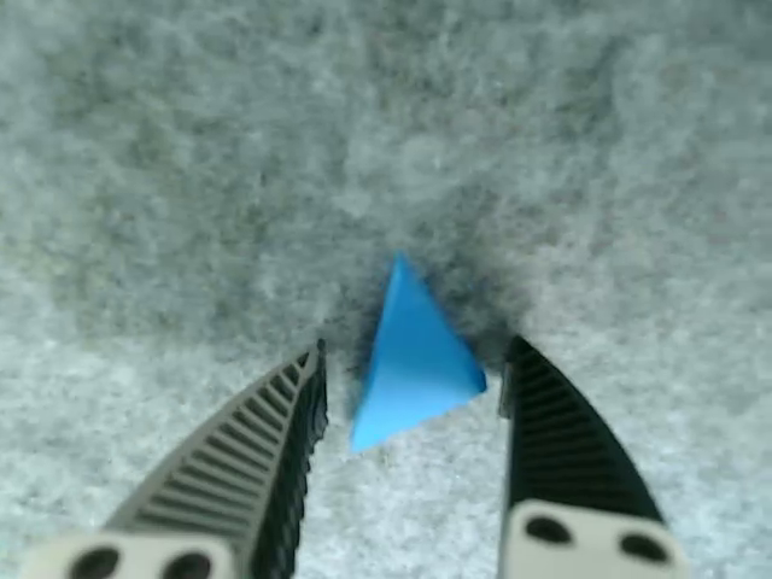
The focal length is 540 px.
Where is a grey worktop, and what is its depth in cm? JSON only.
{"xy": [145, 145], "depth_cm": 10.4}
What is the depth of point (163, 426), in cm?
13.5
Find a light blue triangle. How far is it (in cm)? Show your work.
Position in the image: (408, 332)
Edge pixels: (372, 352), (487, 382)
Apparent size = sqrt((487 - 372)^2 + (382 - 352)^2) = 119 px
Actual size ≈ 2.6 cm
Distance from the camera = focal length * actual size / apparent size = 540 * 2.6 / 119 = 11.8 cm
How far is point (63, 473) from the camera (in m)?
0.14
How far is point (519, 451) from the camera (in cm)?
9.0
